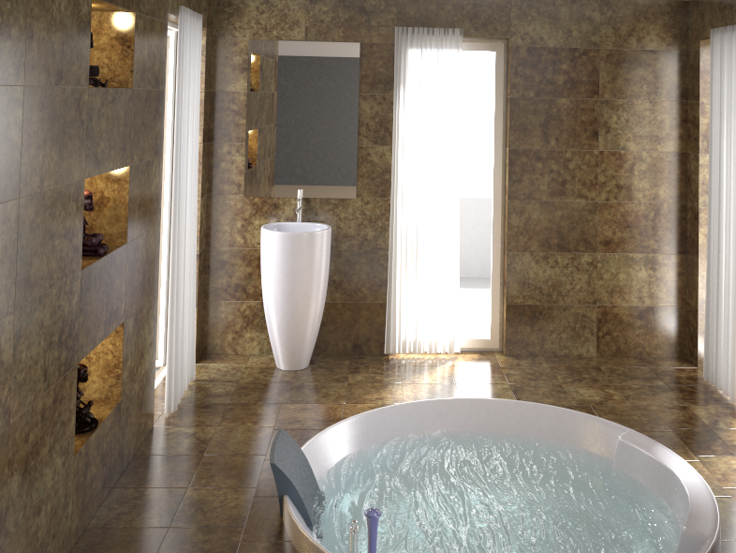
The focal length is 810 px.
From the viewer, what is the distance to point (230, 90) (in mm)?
5491

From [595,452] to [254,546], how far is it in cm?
175

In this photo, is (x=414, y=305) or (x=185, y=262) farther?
(x=414, y=305)

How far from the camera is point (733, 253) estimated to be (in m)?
4.87

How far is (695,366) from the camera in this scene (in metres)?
5.71

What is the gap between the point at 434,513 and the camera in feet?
12.0

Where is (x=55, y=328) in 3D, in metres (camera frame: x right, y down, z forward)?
(-1.12, 0.17, 3.13)

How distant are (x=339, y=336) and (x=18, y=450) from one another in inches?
121

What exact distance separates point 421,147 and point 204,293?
178 centimetres

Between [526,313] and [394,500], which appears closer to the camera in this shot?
[394,500]

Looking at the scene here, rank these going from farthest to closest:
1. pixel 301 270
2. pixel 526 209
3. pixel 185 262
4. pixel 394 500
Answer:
pixel 526 209 → pixel 301 270 → pixel 185 262 → pixel 394 500

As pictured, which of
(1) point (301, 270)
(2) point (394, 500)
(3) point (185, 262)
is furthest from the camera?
(1) point (301, 270)

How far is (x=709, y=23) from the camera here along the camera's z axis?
5.02 m

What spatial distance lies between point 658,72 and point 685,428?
7.65 feet

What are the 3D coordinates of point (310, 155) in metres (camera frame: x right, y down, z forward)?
(-0.40, -0.82, 5.57)

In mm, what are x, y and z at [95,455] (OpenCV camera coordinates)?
(-1130, 707, 3759)

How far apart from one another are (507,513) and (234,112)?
315 centimetres

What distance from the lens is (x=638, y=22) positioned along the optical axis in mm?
5364

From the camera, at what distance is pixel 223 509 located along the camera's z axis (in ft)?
12.7

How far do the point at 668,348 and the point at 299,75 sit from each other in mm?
3187

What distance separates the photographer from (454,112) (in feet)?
18.0

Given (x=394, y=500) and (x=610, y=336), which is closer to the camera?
(x=394, y=500)

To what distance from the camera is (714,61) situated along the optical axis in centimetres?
491
